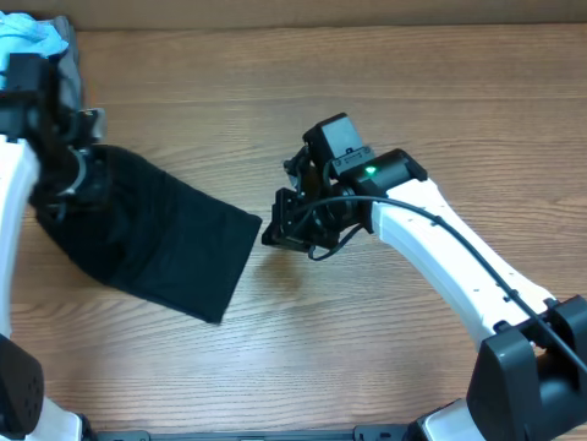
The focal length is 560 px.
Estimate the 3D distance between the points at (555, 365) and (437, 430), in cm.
22.1
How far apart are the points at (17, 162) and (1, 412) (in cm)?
20.9
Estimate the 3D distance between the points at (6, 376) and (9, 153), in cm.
18.8
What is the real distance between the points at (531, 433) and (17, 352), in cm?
41.5
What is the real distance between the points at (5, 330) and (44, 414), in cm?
17.1
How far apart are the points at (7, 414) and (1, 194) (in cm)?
17.9
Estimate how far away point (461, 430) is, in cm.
58.6
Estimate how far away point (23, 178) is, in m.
0.510
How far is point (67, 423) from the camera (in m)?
0.654
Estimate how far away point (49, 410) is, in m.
0.599
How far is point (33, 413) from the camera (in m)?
0.483
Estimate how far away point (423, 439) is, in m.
0.688
